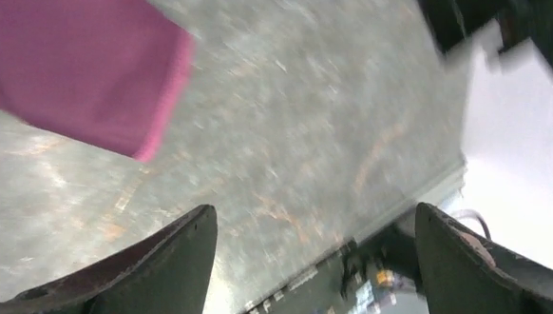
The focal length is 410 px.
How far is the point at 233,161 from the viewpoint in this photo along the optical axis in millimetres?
337

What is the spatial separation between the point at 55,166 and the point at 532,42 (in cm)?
29.9

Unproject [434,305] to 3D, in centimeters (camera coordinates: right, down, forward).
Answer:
(4.6, 4.4, 11.6)

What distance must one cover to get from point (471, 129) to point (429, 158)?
0.565ft

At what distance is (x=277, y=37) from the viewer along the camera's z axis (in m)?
0.337

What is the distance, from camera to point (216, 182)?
331 millimetres

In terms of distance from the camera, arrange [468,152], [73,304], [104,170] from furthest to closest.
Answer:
[468,152] → [104,170] → [73,304]

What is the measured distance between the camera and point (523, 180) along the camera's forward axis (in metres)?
0.699

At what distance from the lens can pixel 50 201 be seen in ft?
0.810

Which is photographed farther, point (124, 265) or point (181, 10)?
point (181, 10)

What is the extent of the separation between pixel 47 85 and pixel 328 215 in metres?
0.320

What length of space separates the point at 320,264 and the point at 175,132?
26.0 cm

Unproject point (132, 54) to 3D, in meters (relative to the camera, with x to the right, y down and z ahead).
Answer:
(-0.077, -0.055, 0.231)

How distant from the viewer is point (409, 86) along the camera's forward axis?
524 millimetres

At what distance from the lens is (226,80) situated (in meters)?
0.313

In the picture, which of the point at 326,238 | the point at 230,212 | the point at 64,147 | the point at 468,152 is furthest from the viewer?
the point at 468,152

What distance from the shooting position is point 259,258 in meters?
0.392

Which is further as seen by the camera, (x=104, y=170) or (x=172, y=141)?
(x=172, y=141)

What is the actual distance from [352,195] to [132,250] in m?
0.406

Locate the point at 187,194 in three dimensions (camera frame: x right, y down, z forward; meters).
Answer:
(-0.065, 0.028, 0.314)

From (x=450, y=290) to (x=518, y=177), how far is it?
0.722m

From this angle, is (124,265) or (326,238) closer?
(124,265)

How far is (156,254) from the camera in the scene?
97 mm
